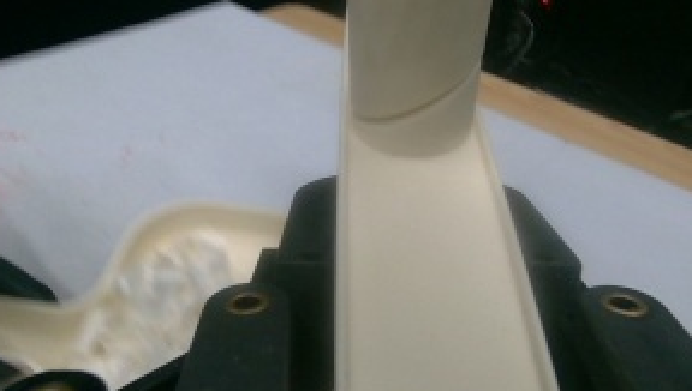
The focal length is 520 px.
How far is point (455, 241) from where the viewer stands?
0.272 ft

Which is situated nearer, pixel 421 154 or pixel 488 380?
pixel 488 380

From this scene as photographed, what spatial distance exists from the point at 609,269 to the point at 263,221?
0.602 ft

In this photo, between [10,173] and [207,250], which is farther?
[10,173]

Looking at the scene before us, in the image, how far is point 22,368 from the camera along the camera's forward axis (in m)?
0.197

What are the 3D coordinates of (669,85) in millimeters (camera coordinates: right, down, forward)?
(945, -323, 1496)

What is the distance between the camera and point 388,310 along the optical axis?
75 mm

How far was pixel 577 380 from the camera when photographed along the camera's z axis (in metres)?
0.069

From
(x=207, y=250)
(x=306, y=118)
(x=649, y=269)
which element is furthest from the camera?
(x=306, y=118)

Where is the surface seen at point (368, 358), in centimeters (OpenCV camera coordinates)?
(0.3, 2.2, 7.0)

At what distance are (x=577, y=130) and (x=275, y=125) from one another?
9.59 inches

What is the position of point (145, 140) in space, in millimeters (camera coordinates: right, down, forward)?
(-135, -37, 356)

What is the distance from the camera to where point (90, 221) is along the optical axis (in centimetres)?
28.9

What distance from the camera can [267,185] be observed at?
319mm

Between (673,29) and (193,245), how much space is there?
162.6cm

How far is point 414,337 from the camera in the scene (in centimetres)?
7.2

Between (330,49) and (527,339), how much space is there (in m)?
0.449

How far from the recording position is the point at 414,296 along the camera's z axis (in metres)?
0.076

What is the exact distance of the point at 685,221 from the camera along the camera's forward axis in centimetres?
30.6

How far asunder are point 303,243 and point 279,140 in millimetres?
281

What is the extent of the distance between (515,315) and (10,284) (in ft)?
0.655

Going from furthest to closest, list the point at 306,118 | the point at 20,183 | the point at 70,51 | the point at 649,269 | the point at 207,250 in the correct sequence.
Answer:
the point at 70,51 → the point at 306,118 → the point at 20,183 → the point at 649,269 → the point at 207,250
